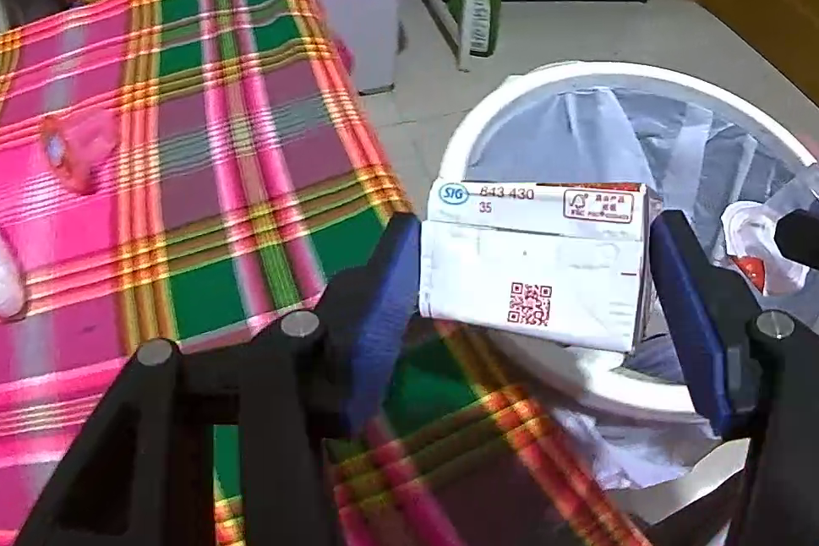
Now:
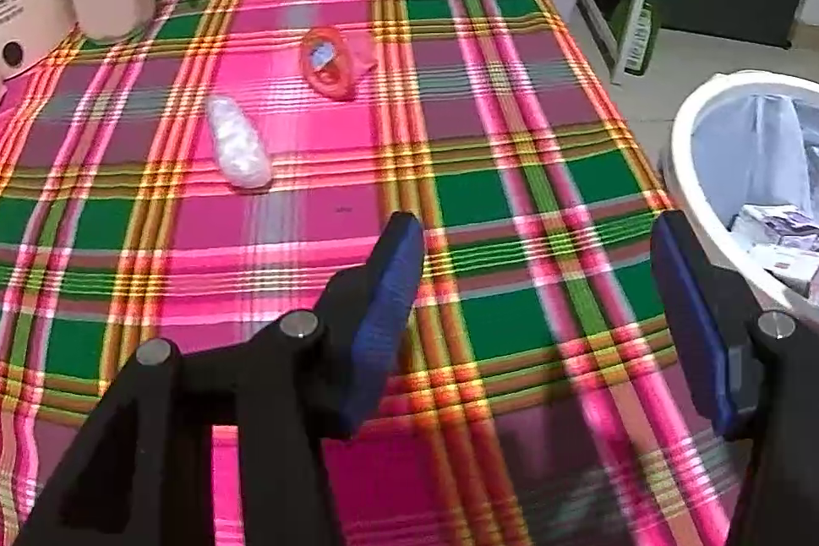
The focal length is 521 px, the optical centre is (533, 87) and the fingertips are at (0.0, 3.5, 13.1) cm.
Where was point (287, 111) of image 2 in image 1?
[40, 215]
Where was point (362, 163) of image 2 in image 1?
[103, 270]
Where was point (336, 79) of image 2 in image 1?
[72, 173]
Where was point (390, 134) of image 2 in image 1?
[128, 229]
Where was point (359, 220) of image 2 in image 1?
[101, 340]
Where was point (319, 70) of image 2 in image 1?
[58, 165]
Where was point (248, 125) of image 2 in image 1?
out of view
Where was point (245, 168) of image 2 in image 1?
out of view
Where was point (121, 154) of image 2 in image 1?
out of view
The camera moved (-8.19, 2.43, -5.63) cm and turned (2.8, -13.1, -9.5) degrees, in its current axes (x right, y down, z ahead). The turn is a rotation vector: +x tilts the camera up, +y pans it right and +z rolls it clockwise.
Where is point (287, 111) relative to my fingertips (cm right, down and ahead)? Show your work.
In image 1: (40, 215)
Lens distortion: too large to triangulate
Depth by eye ≈ 29.1 cm
Right of the camera ≈ -14.9 cm
Down from the camera ≈ 1.4 cm
Offset = (right, down, depth) - fingertips = (-14.9, 1.4, 29.1) - (0.0, 3.5, 13.1) = (-14.9, -2.1, 16.0) cm
Would the fingertips close on that exact spot? no
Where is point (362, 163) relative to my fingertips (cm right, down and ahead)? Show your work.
In image 1: (103, 270)
Lens distortion: too large to triangulate
Depth by eye ≈ 27.0 cm
Right of the camera ≈ -9.3 cm
Down from the camera ≈ 4.1 cm
Offset = (right, down, depth) - fingertips = (-9.3, 4.1, 27.0) - (0.0, 3.5, 13.1) = (-9.3, 0.6, 13.9) cm
Would the fingertips close on that exact spot? no
